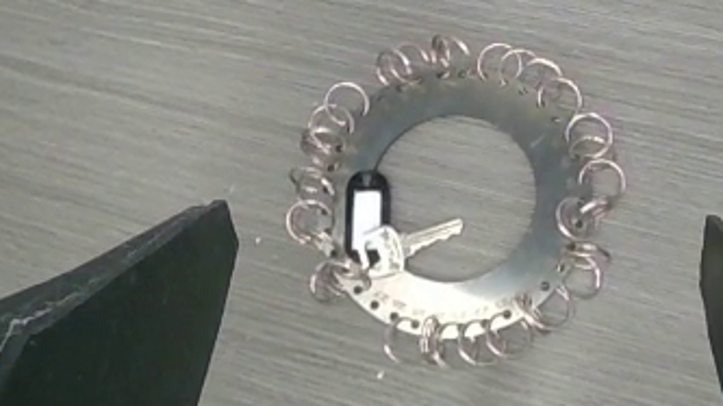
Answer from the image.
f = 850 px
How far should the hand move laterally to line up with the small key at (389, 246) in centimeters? left 4.1 centimeters
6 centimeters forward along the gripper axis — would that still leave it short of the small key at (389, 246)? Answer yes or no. yes
